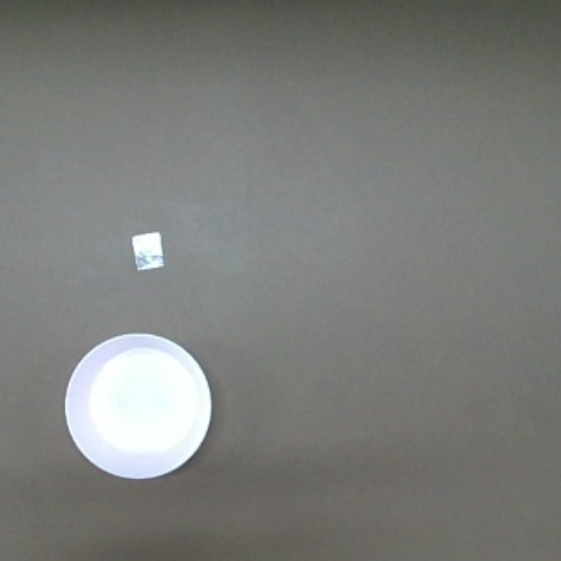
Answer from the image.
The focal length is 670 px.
* **the white bowl at (139, 390) physical width:** 12.2cm
* **the white bowl at (139, 390) camera depth:** 58.7cm
